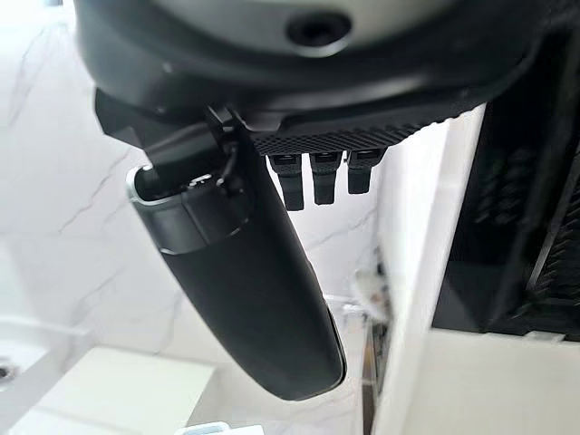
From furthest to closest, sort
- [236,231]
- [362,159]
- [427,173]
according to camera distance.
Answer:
[427,173], [362,159], [236,231]

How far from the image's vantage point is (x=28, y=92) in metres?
0.964

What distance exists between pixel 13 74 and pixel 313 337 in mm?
1428

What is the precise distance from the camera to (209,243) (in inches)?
2.51

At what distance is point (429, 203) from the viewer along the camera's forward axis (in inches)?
14.21

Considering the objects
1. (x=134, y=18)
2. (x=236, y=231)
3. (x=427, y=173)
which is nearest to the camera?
(x=134, y=18)

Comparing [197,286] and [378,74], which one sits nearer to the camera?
[378,74]

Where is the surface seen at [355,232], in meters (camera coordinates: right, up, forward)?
(0.234, -0.020, 0.964)

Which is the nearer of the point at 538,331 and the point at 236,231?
the point at 236,231

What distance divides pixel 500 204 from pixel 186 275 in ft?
1.414

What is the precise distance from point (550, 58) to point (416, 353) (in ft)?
1.438

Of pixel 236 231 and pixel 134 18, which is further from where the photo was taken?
pixel 236 231

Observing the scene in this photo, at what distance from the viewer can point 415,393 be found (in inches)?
21.29

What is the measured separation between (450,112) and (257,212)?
4.6cm

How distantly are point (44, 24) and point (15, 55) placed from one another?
0.562 ft

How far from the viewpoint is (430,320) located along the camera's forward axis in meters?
0.430

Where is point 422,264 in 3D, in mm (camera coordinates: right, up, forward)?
(192, -54, 395)

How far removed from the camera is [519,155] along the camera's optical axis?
339 millimetres

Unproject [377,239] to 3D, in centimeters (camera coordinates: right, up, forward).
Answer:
(26.4, -3.9, 82.1)

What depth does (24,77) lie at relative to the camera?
944 millimetres

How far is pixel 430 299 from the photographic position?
0.414 m

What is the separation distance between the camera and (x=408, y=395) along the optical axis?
1.662 feet
